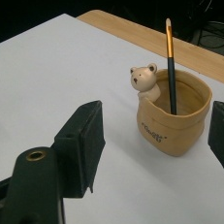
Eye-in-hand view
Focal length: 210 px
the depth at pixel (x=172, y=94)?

0.228 m

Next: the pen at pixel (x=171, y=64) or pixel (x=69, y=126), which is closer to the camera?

pixel (x=69, y=126)

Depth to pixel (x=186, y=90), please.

0.248 m

